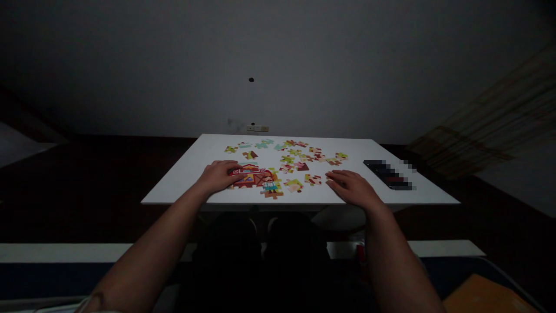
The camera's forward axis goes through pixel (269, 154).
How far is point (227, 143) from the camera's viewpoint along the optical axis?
0.60 meters

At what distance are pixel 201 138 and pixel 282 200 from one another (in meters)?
0.51

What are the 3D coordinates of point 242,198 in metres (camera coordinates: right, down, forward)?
(-0.074, 0.158, 0.366)

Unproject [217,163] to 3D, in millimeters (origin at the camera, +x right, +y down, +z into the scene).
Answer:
(-164, 36, 425)

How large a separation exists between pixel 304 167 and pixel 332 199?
158 mm

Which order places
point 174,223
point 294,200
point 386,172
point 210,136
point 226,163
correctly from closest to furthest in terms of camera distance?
point 174,223 < point 294,200 < point 226,163 < point 386,172 < point 210,136

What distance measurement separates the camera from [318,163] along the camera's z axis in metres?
0.52

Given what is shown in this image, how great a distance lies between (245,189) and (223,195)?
0.06 meters

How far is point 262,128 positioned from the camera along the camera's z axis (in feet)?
5.06

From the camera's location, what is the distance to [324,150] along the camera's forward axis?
0.60 m

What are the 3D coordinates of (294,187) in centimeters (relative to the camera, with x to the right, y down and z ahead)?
(7.5, 13.2, 40.8)

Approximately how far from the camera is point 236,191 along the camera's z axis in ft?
1.26

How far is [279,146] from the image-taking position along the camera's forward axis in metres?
0.60

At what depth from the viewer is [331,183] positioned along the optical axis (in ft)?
1.37

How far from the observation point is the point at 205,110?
126.0 cm

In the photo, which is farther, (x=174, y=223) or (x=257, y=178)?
(x=257, y=178)

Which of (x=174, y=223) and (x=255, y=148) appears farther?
(x=255, y=148)

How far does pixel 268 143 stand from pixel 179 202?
1.419 ft

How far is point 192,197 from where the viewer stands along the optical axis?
31.5 cm

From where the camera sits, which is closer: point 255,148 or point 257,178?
point 257,178

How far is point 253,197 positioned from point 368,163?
0.47 metres

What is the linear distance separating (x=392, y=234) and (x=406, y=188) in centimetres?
24.2

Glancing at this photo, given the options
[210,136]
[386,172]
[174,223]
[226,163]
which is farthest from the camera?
[210,136]
